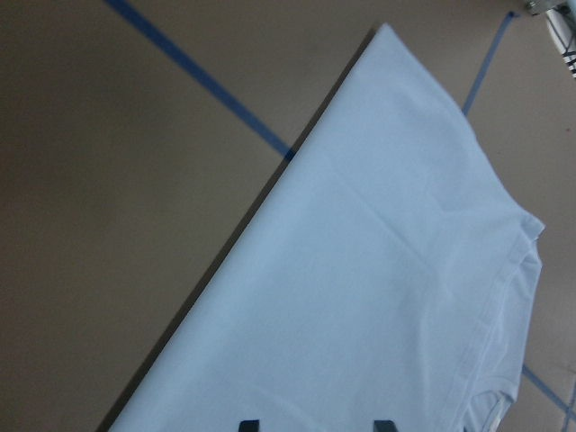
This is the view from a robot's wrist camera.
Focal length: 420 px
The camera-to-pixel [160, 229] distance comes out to 26.5 cm.
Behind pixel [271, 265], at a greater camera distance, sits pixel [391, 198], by 7.1 cm.
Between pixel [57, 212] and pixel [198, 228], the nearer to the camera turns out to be pixel [57, 212].
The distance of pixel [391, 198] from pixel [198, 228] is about 18.6 cm.
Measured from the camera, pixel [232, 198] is 29.3 cm away.
